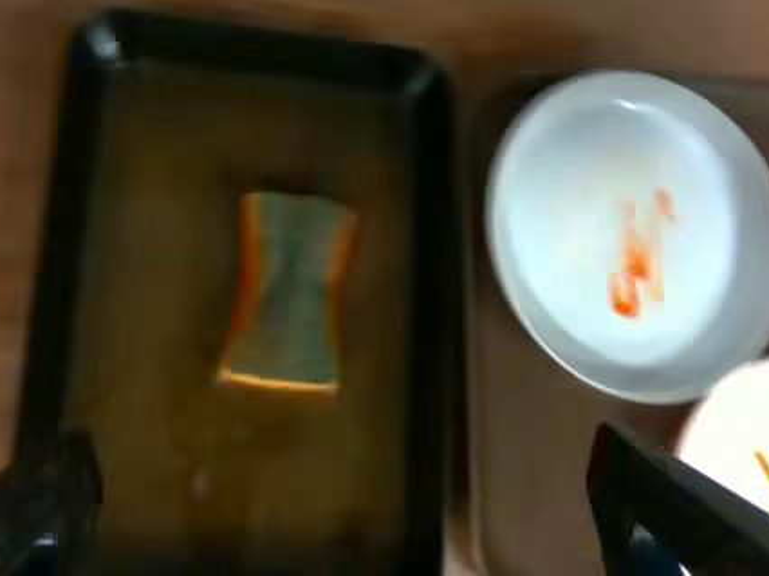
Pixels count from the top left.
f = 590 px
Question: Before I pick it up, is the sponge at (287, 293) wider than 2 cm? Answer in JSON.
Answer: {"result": true}

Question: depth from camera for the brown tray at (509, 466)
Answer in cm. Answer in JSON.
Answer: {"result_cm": 31.0}

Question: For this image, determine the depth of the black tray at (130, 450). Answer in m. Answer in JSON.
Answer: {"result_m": 0.276}

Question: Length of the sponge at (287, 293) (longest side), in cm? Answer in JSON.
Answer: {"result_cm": 9.6}

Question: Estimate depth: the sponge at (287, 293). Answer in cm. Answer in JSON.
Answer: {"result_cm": 27.9}

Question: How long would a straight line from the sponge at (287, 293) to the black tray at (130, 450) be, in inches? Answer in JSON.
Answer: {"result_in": 4.1}

